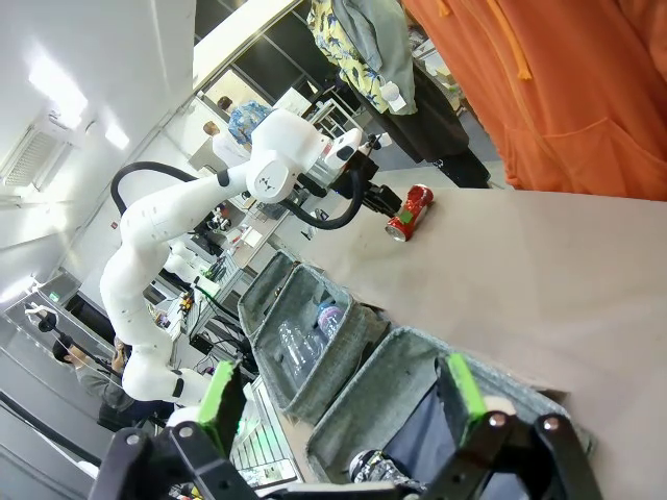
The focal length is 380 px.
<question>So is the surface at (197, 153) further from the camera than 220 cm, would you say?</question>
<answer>Yes.</answer>
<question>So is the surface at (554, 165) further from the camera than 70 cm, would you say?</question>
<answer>No.</answer>
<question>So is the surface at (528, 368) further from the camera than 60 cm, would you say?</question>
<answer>No.</answer>
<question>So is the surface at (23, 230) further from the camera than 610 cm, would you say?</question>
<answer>No.</answer>
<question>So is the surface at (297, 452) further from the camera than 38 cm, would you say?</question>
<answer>Yes.</answer>
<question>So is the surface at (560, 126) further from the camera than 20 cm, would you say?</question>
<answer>Yes.</answer>
